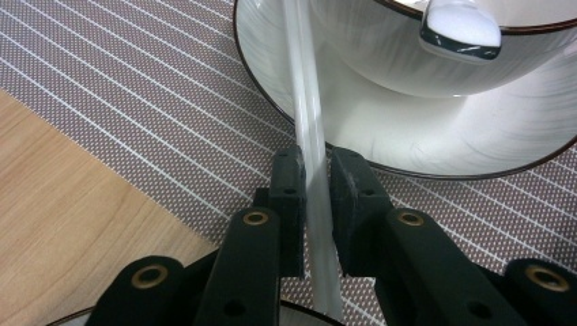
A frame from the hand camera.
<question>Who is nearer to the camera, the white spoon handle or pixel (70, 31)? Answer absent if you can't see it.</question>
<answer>white spoon handle</answer>
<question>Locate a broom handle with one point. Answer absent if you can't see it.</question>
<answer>absent</answer>
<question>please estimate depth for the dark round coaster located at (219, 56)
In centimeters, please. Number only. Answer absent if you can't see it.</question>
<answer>absent</answer>
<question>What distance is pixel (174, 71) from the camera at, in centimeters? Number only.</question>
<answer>17</answer>
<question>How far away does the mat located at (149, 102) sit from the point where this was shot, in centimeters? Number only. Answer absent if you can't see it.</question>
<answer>16</answer>
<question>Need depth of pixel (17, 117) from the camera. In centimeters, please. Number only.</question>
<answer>15</answer>
